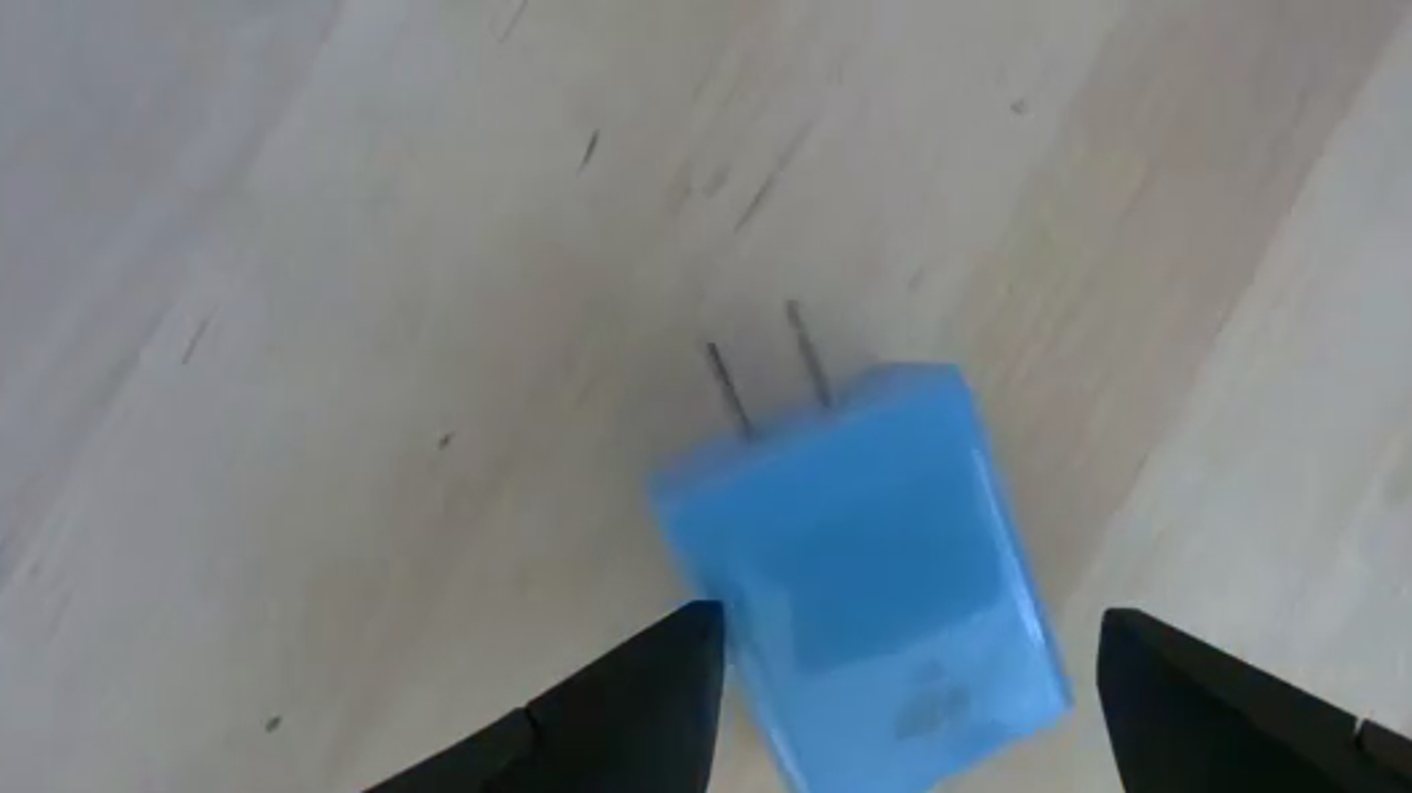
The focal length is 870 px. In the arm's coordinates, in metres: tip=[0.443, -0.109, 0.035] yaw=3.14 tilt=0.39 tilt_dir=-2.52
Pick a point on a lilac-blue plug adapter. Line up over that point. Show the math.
Lilac-blue plug adapter: pixel (864, 596)
Going straight down, the gripper lands at: (883, 625)
Error right in the picture ~ -0.002 m
Error up in the picture ~ 0.005 m
Picture right, in the arm's axes = (cos(yaw), sin(yaw)) = (cos(3.14), sin(3.14)) = (-1.000, 0.002)
Picture up, in the arm's axes = (-sin(yaw), cos(yaw)) = (-0.002, -1.000)
Move = error right * picture right + error up * picture up = -0.002 * (-1.000, 0.002) + 0.005 * (-0.002, -1.000) = (0.002, -0.005) m
New position = tip + move = (0.443, -0.109) + (0.002, -0.005) = (0.445, -0.114) m
Distance to move = sqrt(0.002**2 + (-0.005)**2) = 0.005 m
Already lined up (within 0.02 m)? 0.005 < 0.02, so yes
